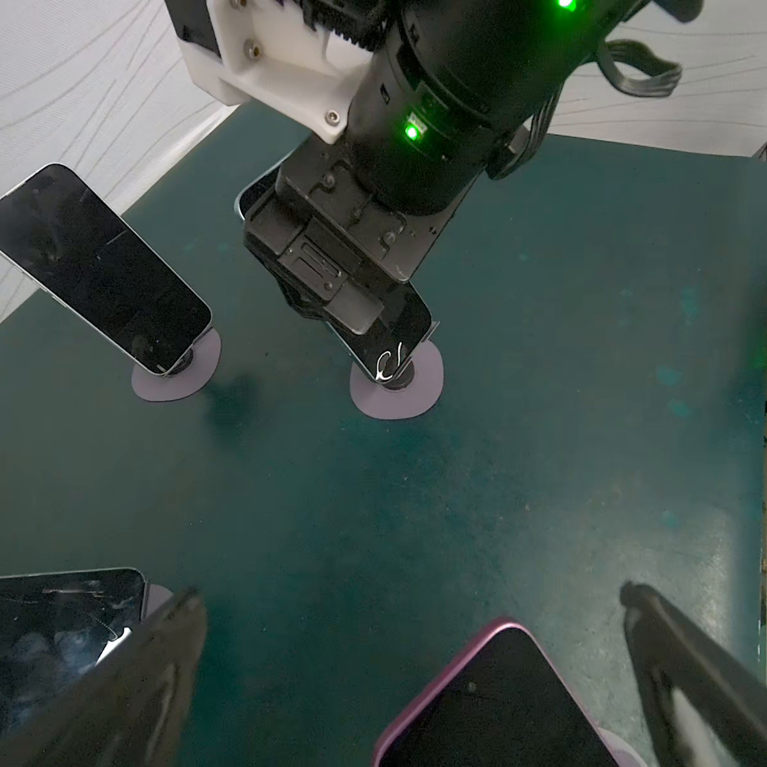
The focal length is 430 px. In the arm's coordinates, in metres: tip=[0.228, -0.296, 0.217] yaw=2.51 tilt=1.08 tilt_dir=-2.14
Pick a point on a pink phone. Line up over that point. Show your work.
Pink phone: pixel (492, 704)
Going straight down, the gripper lands at: (446, 665)
Offset right in the picture ~ 0.020 m
Offset up in the picture ~ -0.016 m
Picture right, in the arm's axes = (cos(yaw), sin(yaw)) = (cos(2.51), sin(2.51)) = (-0.807, 0.590)
Picture up, in the arm's axes = (-sin(yaw), cos(yaw)) = (-0.590, -0.807)
Move = offset right * picture right + offset up * picture up = 0.020 * (-0.807, 0.590) + (-0.016) * (-0.590, -0.807) = (-0.007, 0.025) m
New position = tip + move = (0.228, -0.296) + (-0.007, 0.025) = (0.221, -0.271) m
Distance to move = sqrt((-0.007)**2 + 0.025**2) = 0.026 m
Lined up before the move (within 0.02 m)? 0.026 >= 0.02, so no
